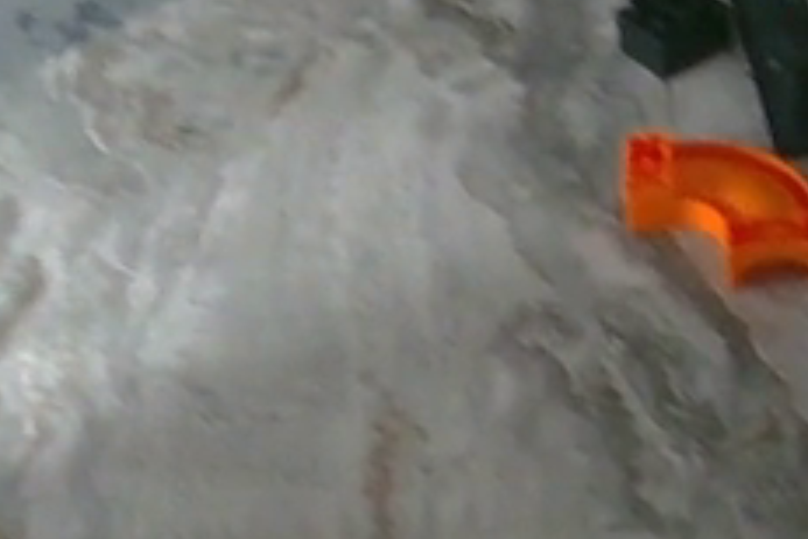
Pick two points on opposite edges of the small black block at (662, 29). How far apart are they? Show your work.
True size ≈ 4.2 cm
Edge pixels: (622, 50), (722, 0)
Size in the image = sqrt((722 - 622)^2 + (50 - 0)^2) = 112 px
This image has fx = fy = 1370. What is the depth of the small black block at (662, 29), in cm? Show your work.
Depth = focal length * true size / size in the image = 1370 * 4.2 / 112 = 51.4 cm
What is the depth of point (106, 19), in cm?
75.0
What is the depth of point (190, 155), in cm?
59.8
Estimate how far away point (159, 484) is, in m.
0.478
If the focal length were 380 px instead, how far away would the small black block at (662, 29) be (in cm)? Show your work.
Depth = focal length * true size / size in the image = 380 * 4.2 / 112 = 14.2 cm
